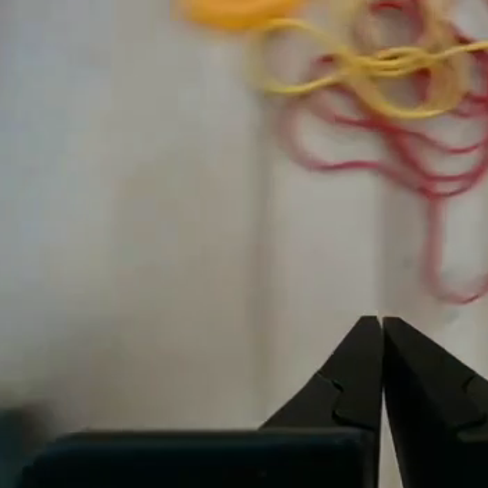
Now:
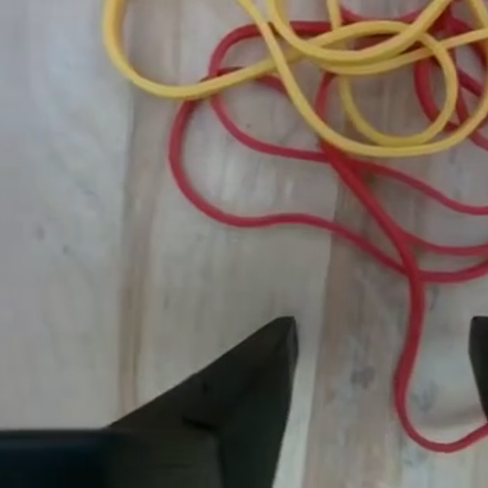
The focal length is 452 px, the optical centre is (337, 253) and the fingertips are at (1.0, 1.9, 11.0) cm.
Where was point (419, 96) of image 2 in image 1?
[417, 90]
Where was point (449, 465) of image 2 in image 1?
[471, 312]
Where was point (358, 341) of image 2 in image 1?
[403, 240]
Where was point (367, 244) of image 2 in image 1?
[399, 177]
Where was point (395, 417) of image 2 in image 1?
[433, 288]
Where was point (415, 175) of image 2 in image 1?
[422, 133]
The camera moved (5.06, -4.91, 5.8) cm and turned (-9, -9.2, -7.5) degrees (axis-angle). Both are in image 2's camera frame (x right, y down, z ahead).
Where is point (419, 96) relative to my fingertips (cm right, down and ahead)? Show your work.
Same point in image 1: (417, 90)
Lens distortion: small
Corrected for the turn = (417, 90) rotated by (9, 9.2, 7.5) degrees = (532, 13)
Shift in x = 532 − 419 = 113 px
Pixels from centre = 532 − 337 = 195 px
Depth = (focal length × move right − pixels from centre × move ahead) / shift = (452 × 5.06 − 195 × 5.8) / 113 = (2287.12 − 1131) / 113 = 1156.12 / 113 = 10.2 cm
Right of the camera = (x − centre x) × depth / focal length = (419 − 337) × 10.2 / 452 = 1.9 cm
Down from the camera = (y − centre y) × depth / focal length = (96 − 253) × 10.2 / 452 = -3.5 cm
From the fingertips = (right, down, depth) − fingertips = (1.9, -3.5, 10.2) − (1.0, 1.9, 11.0) = (0.9, -5.4, -0.8) cm
Is that point where the fingertips would close? no
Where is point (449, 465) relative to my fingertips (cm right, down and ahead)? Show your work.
Same point in image 1: (471, 312)
Lens distortion: small
Corrected for the turn = (471, 312) rotated by (9, 9.2, 7.5) degrees = (548, 265)
Shift in y = 265 − 465 = -200 px
Pixels from centre = 265 − 253 = 12 px
Depth = (focal length × move down − pixels from centre × move ahead) / shift = (452 × (-4.91) − 12 × 5.8) / (-200) = (-2219.32 − 69.6) / (-200) = -2288.92 / (-200) = 11.4 cm
Right of the camera = (x − centre x) × depth / focal length = (449 − 337) × 11.4 / 452 = 2.8 cm
Down from the camera = (y − centre y) × depth / focal length = (465 − 253) × 11.4 / 452 = 5.3 cm
From the fingertips = (right, down, depth) − fingertips = (2.8, 5.3, 11.4) − (1.0, 1.9, 11.0) = (1.8, 3.4, 0.4) cm
Is that point where the fingertips would close? no
